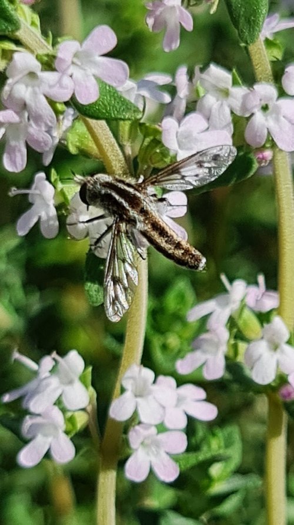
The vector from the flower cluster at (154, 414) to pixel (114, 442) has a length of 5 mm.
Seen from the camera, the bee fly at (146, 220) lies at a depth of 101 mm.
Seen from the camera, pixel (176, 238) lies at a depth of 102 mm.
